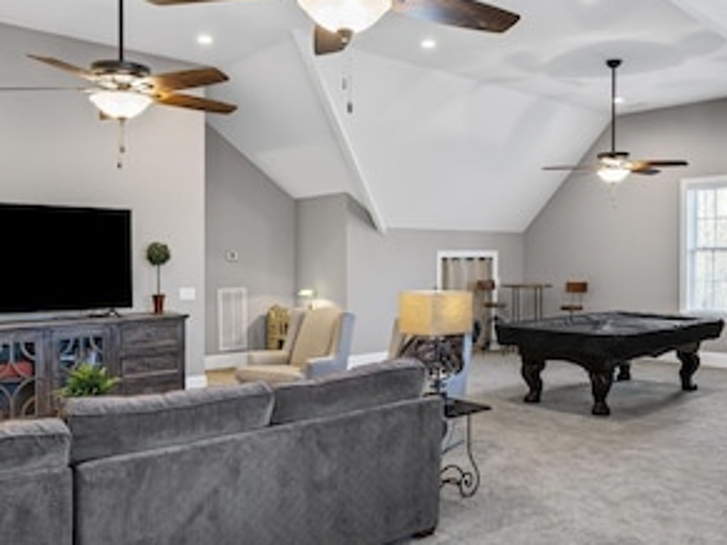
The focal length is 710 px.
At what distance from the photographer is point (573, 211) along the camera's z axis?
10196mm

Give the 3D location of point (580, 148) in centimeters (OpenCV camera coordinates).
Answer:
(306, -174, 991)

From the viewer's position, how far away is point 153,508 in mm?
2550

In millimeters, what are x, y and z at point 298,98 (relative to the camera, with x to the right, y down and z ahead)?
(-669, -1808, 7395)

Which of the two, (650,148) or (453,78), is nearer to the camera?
(453,78)

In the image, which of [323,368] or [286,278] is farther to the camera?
[286,278]

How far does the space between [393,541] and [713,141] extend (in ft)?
24.3

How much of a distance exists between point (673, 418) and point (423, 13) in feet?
14.8

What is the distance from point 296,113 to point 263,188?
5.81ft

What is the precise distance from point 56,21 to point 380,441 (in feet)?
15.2

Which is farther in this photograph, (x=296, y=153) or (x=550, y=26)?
(x=296, y=153)

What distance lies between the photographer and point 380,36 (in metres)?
6.31

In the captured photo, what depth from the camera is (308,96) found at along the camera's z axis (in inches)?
286

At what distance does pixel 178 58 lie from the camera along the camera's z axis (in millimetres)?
6934

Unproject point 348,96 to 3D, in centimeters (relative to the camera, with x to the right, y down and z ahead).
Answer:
(-14, -175, 706)

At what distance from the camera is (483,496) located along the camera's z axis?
412 cm

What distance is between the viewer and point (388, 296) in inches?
368

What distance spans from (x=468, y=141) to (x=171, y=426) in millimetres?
6562

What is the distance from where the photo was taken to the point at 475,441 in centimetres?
532

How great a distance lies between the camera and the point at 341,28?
9.03ft

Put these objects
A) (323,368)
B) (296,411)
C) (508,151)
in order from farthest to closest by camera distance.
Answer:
(508,151)
(323,368)
(296,411)

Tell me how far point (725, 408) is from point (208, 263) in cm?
583

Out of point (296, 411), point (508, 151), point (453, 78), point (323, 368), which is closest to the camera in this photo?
point (296, 411)
